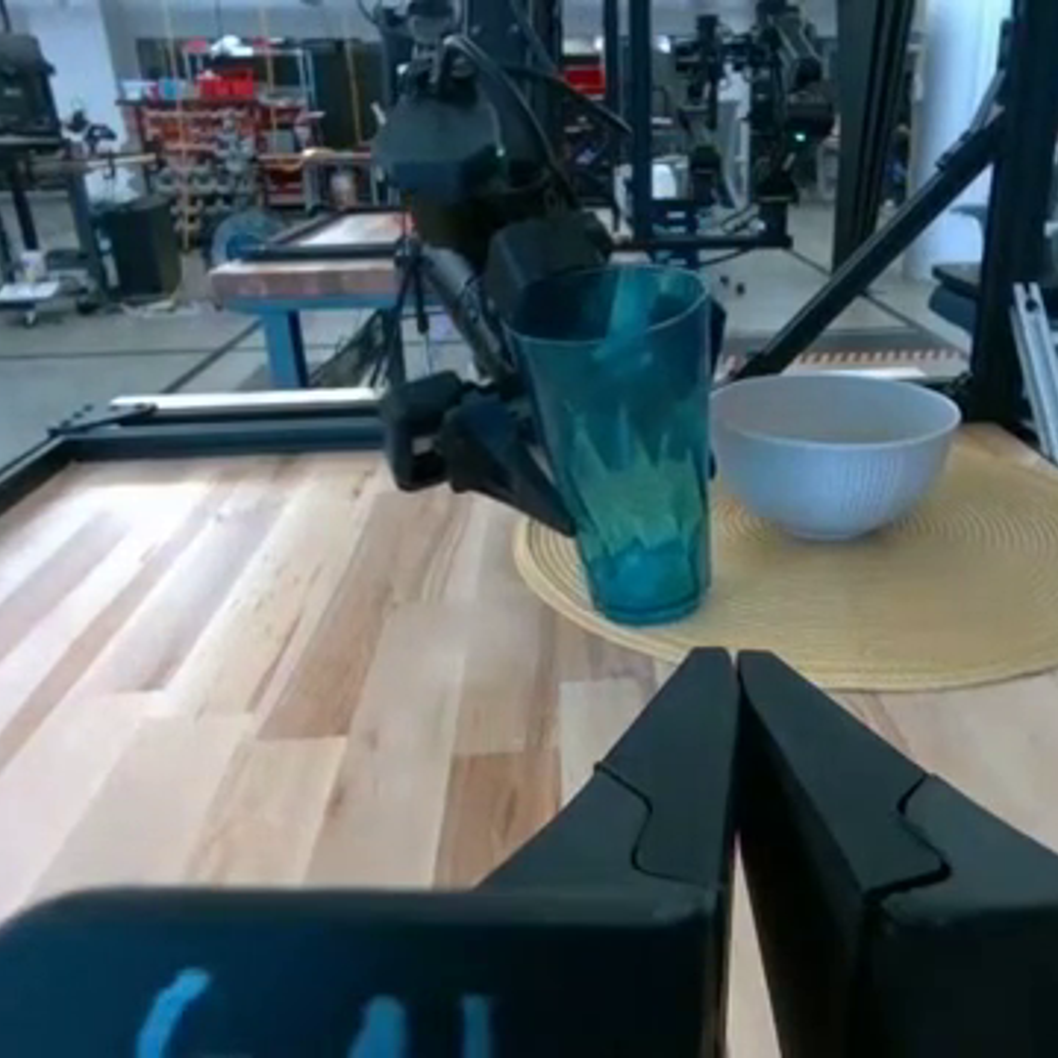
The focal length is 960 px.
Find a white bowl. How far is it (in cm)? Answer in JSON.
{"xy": [844, 415], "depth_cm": 63.5}
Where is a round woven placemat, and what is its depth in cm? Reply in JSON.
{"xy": [1000, 583], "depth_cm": 52.5}
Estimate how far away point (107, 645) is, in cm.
47.8
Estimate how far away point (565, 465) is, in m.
0.436
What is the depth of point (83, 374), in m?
3.603
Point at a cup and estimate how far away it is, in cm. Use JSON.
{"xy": [615, 342], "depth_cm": 39.4}
